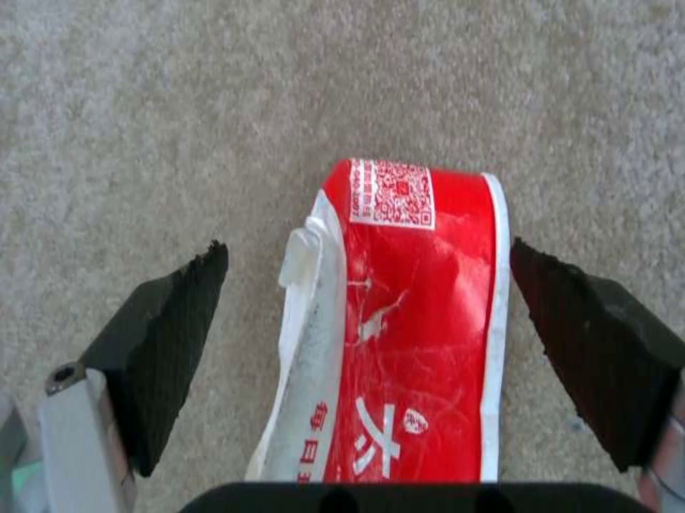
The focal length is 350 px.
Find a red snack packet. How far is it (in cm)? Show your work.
Position in the image: (396, 269)
Endpoints: (283, 317), (505, 331)
Span in pixels = sqrt((505 - 283)^2 + (331 - 317)^2) = 222 px
Actual span ≈ 9.7 cm
Distance from the camera = focal length * actual span / span in pixels = 350 * 9.7 / 222 = 15.3 cm
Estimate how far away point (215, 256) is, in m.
0.119
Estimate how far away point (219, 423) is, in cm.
17.5
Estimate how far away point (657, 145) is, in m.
0.160
